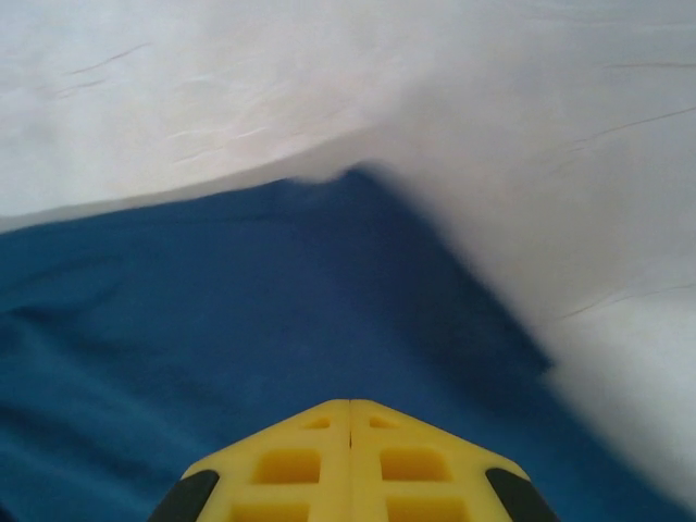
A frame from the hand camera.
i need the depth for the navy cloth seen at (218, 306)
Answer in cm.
approximately 15.9 cm
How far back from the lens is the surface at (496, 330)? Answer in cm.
approximately 11.8 cm
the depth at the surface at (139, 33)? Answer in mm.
approximately 158 mm
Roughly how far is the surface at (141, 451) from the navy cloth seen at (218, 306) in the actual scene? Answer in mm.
approximately 89 mm
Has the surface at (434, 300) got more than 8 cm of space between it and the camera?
yes
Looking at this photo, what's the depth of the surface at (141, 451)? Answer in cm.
approximately 19.3 cm
